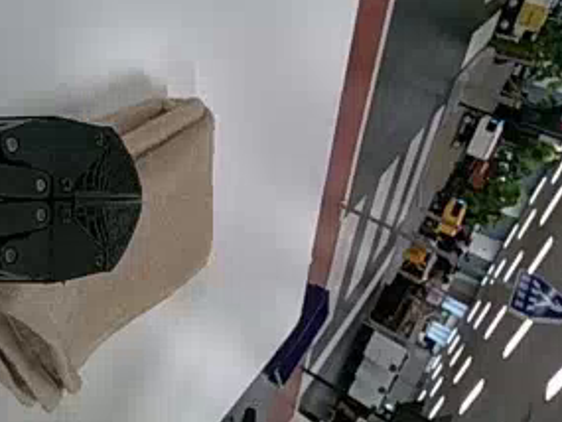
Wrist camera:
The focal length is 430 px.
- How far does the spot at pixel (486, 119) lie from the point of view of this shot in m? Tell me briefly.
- Looks like 7.333 m.
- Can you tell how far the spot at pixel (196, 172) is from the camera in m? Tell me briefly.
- About 0.339 m from the camera.
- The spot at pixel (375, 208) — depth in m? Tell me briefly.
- Depth: 4.982 m.
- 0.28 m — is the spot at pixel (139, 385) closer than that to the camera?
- No
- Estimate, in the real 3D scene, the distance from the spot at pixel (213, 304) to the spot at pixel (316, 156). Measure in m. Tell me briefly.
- Estimated: 0.268 m.
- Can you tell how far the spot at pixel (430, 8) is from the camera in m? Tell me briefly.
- Looks like 3.728 m.
